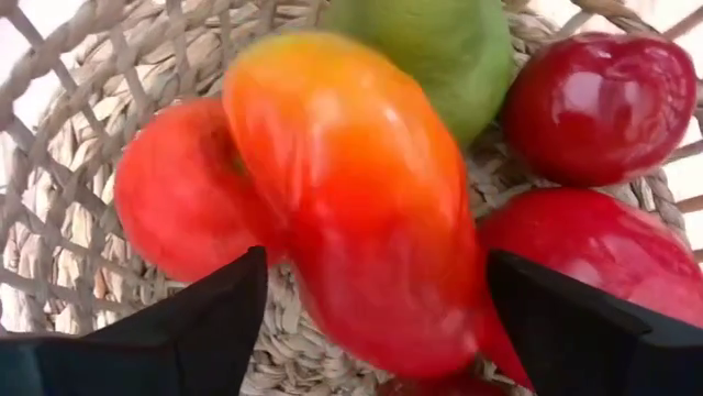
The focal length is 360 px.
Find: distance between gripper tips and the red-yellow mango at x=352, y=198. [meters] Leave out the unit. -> 0.027
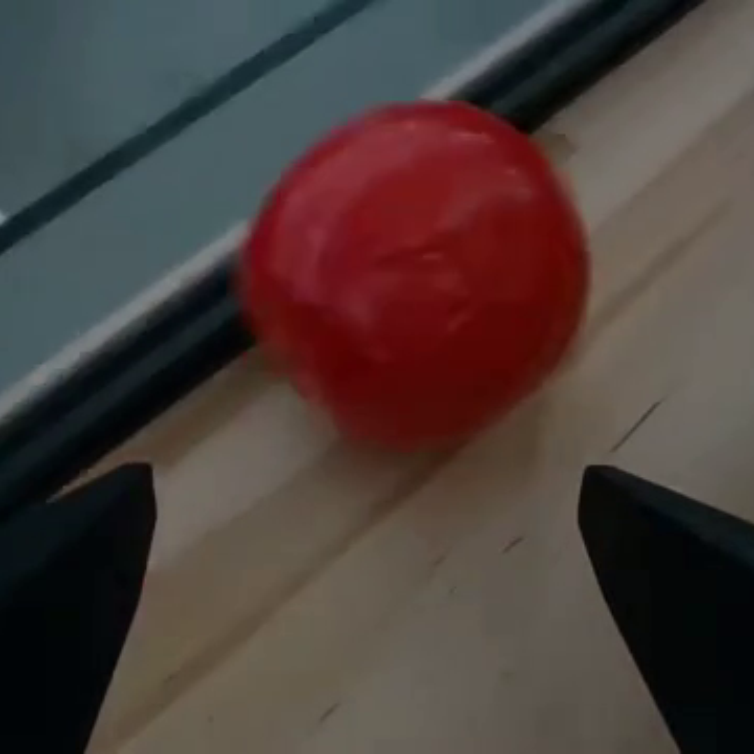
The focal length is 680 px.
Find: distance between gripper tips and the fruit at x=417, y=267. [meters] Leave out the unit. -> 0.044
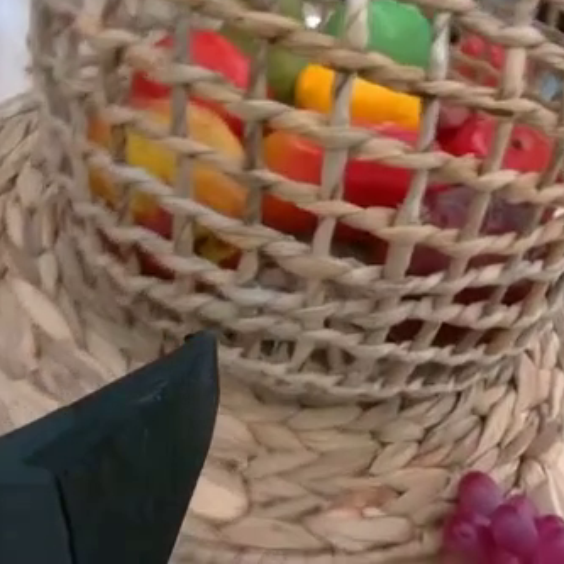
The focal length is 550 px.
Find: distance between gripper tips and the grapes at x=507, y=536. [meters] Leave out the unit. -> 0.127
